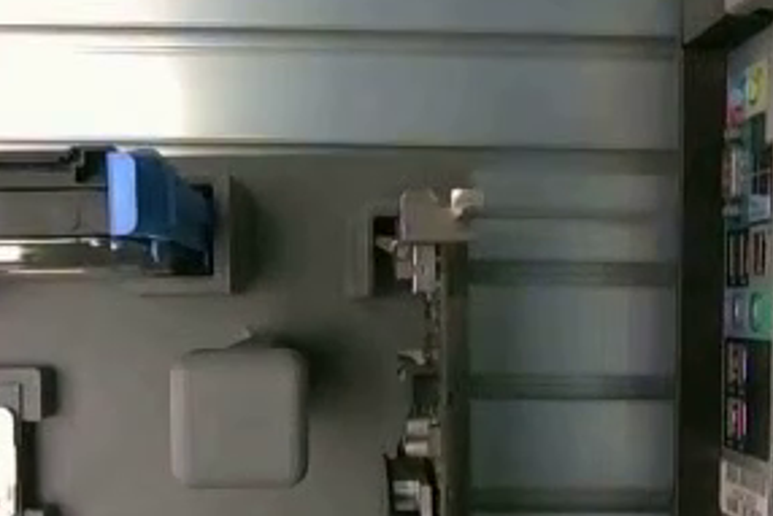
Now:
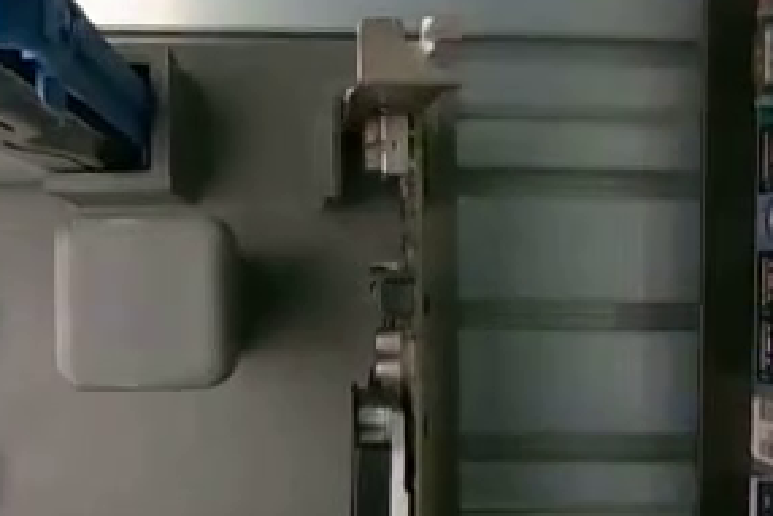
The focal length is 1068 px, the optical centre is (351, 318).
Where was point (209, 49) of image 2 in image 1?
[255, 161]
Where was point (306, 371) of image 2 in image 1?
[339, 436]
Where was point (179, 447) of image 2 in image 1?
[230, 501]
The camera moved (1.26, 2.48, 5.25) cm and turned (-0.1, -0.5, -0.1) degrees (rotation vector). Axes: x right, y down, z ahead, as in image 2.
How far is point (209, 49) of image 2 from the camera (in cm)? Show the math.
Same point in image 1: (255, 161)
Lens distortion: small
Without the rotation = (255, 161) rotated by (0.1, 0.5, 0.1) degrees = (265, 159)
Disparity in y = 159 - 49 = 110 px
Pixels from centre = 159 - 318 = -159 px
Depth = (focal length × move down - pixels from centre × move ahead) / disparity = (1068 × 2.48 - (-159) × 5.25) / 110 = (2648.64 - (-834.75)) / 110 = 3483.39 / 110 = 31.7 cm
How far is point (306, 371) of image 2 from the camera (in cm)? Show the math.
Same point in image 1: (339, 436)
Lens distortion: small
Without the rotation = (339, 436) rotated by (0.1, 0.5, 0.1) degrees = (348, 434)
Disparity in y = 434 - 371 = 63 px
Pixels from centre = 434 - 318 = 116 px
Depth = (focal length × move down - pixels from centre × move ahead) / disparity = (1068 × 2.48 - 116 × 5.25) / 63 = (2648.64 - 609) / 63 = 2039.64 / 63 = 32.4 cm
